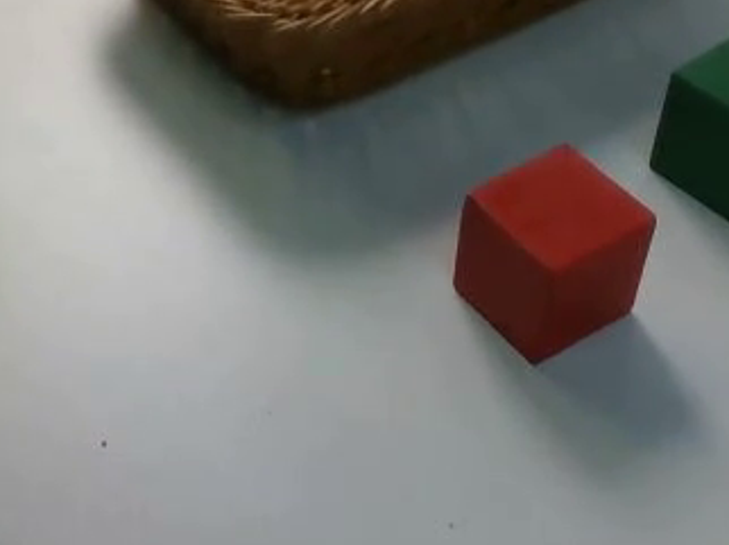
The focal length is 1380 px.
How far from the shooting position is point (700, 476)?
1.589ft

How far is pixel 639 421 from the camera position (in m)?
0.500

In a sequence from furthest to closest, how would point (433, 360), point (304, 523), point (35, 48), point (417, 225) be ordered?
point (35, 48)
point (417, 225)
point (433, 360)
point (304, 523)

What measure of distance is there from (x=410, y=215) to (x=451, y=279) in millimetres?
39

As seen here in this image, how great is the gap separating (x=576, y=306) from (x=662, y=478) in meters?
0.068

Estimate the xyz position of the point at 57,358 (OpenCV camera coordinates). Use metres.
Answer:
(-0.114, 0.032, 0.507)

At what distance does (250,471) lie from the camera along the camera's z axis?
0.475 meters

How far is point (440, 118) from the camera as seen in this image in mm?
614

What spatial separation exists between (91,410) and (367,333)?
0.355 feet

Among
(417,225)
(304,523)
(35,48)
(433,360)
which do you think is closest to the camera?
(304,523)

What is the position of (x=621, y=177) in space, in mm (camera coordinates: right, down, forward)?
(107, -40, 591)

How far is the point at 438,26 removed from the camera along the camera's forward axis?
0.612 meters

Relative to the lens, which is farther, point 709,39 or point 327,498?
point 709,39

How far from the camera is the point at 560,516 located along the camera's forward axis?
1.540ft

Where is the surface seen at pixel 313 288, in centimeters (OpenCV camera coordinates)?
(-2.0, 0.6, 53.9)

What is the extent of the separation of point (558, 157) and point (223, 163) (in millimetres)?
147

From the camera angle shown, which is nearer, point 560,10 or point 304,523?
point 304,523

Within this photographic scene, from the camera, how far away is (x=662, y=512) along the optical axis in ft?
1.551

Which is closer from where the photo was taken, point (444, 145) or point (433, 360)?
point (433, 360)

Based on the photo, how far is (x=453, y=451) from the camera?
486 millimetres

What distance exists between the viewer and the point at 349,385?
0.505 meters

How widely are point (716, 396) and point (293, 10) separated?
0.717 ft

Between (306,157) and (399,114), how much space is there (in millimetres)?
50
